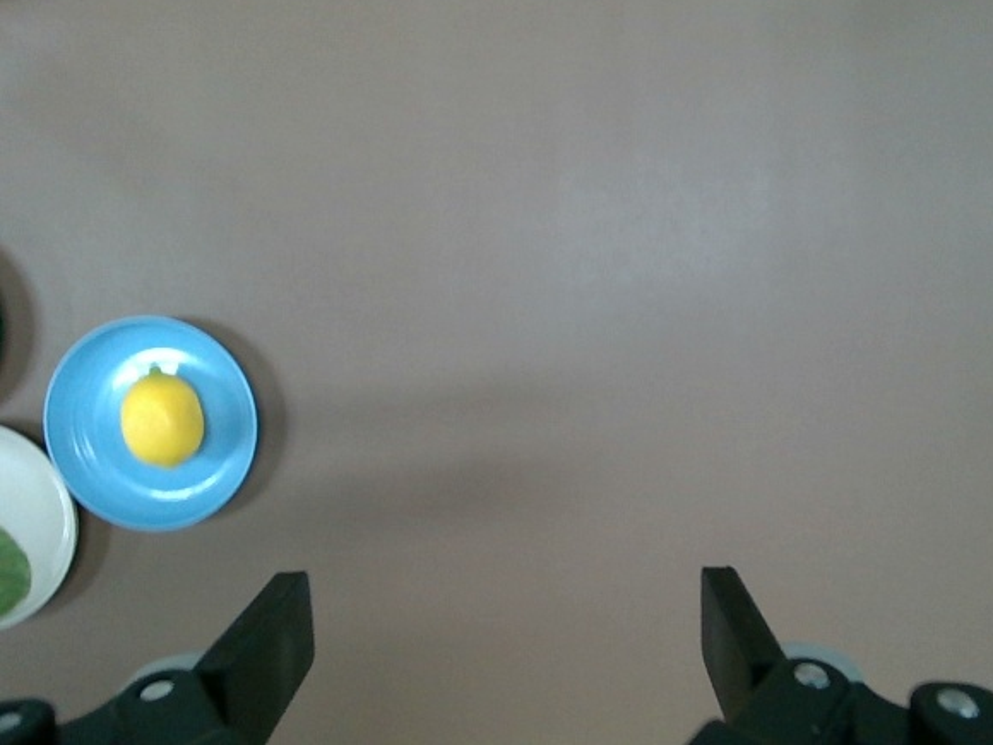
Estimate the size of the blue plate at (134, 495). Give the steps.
Physical span ~ 20.0 cm
Edge pixels: (151, 317), (151, 530)
Span in pixels = 530 - 317 = 213 px
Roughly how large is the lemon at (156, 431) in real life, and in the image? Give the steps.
Physical span ~ 7.5 cm
Edge pixels: (142, 461), (182, 381)
Span in pixels = sqrt((182 - 142)**2 + (461 - 381)**2) = 89 px
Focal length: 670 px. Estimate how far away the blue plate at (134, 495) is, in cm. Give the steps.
Depth = focal length * physical span / span in pixels = 670 * 20.0 / 213 = 62.9 cm
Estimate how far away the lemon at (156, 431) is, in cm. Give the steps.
Depth = focal length * physical span / span in pixels = 670 * 7.5 / 89 = 56.5 cm
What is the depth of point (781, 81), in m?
0.607
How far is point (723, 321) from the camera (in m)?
0.619
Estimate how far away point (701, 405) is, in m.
0.623
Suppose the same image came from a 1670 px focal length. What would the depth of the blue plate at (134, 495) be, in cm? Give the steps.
Depth = focal length * physical span / span in pixels = 1670 * 20.0 / 213 = 156.8 cm
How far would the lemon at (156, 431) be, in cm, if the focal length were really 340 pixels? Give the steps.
Depth = focal length * physical span / span in pixels = 340 * 7.5 / 89 = 28.7 cm
